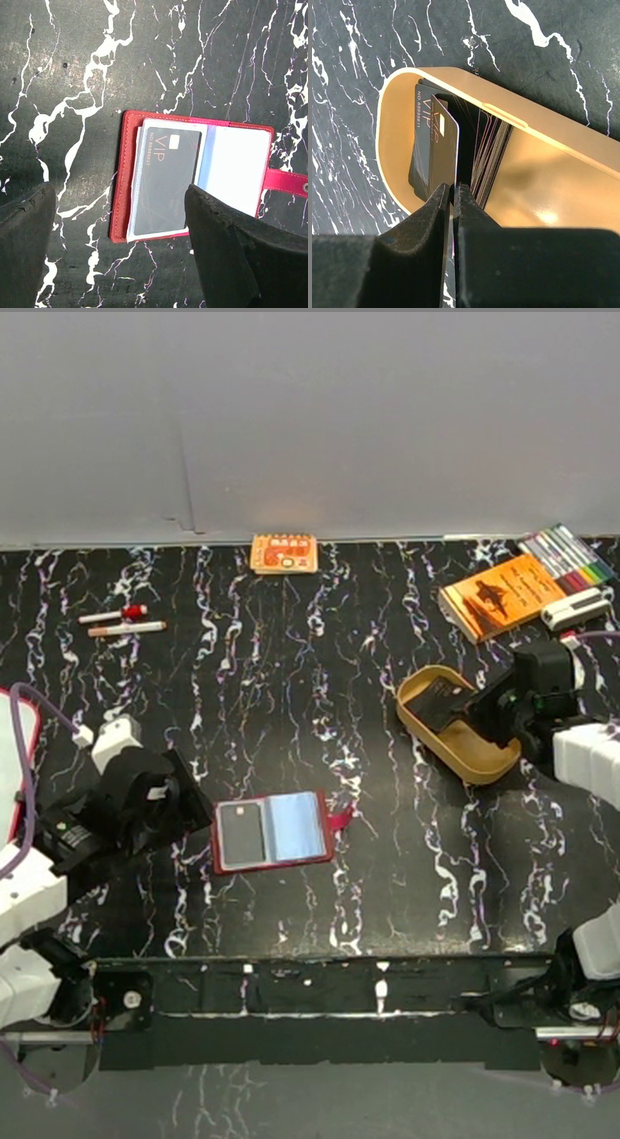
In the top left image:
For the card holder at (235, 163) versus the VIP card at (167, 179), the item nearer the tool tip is the VIP card.
